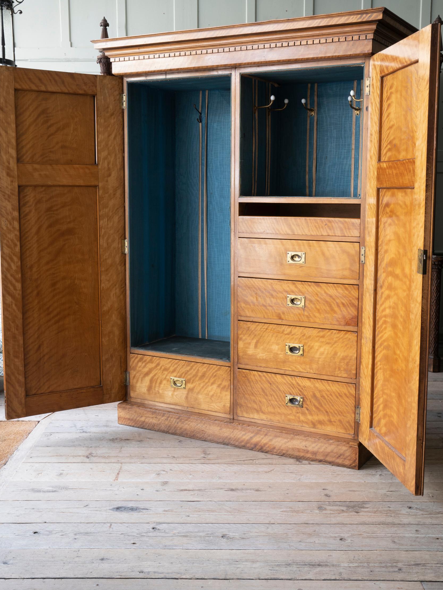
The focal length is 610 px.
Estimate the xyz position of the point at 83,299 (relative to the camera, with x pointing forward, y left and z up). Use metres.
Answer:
(3.29, 0.74, -0.02)

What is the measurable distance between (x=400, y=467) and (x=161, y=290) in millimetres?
1902

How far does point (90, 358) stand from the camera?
3342mm

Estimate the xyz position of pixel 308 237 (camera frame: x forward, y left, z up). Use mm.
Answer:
(2957, -420, 277)

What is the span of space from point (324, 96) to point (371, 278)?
126cm

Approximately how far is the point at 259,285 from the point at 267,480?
95 centimetres

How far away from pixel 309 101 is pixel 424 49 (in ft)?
4.46

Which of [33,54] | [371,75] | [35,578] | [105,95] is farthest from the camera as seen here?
[33,54]

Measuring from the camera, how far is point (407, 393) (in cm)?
238

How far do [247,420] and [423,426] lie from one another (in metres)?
1.13

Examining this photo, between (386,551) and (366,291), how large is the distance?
3.59ft

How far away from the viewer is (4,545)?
2321mm

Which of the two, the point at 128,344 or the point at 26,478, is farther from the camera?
the point at 128,344

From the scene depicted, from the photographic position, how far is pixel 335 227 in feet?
9.45

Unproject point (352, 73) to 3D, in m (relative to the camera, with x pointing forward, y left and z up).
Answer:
(3.05, -0.65, 1.11)

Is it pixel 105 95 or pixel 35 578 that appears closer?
pixel 35 578

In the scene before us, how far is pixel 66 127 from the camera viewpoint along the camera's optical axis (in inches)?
123

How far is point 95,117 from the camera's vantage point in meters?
3.19

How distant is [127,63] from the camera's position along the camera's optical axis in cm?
320

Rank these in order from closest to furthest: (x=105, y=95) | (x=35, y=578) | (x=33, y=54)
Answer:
(x=35, y=578)
(x=105, y=95)
(x=33, y=54)

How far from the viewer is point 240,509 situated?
8.51ft

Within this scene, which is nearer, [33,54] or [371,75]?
[371,75]

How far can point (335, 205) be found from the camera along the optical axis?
11.3 feet
